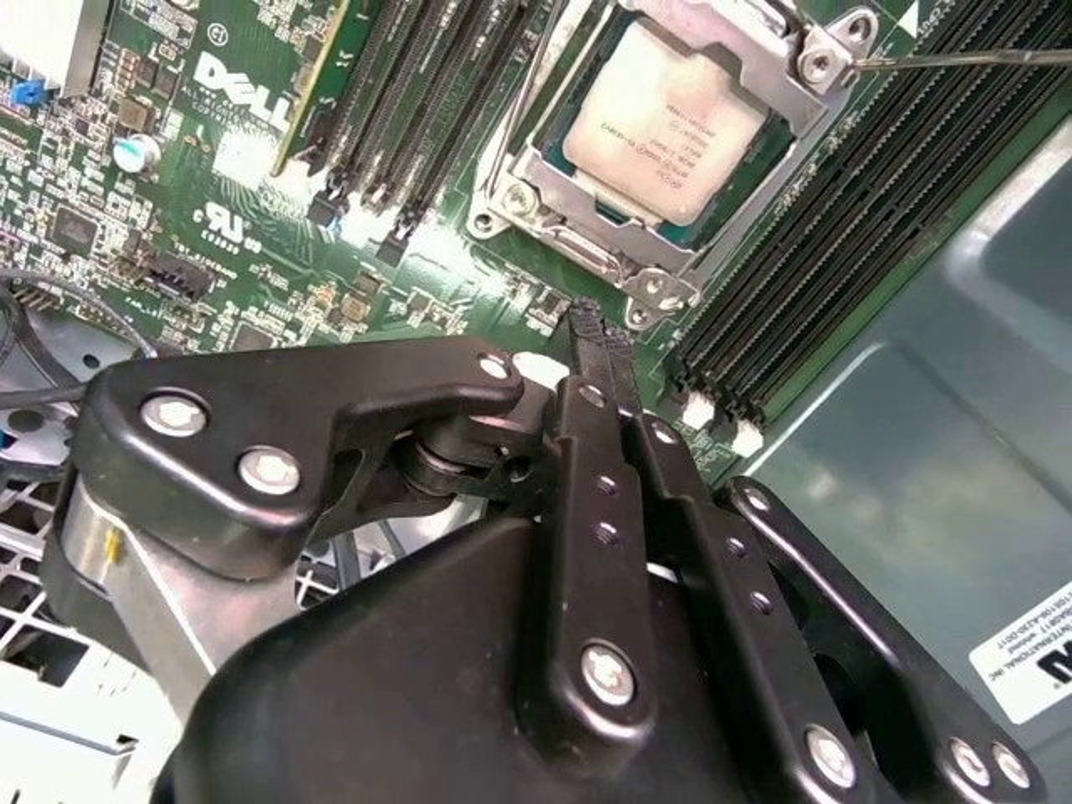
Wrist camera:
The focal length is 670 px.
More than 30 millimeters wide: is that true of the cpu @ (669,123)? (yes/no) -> Yes.
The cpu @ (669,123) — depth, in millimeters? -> 171 millimeters.
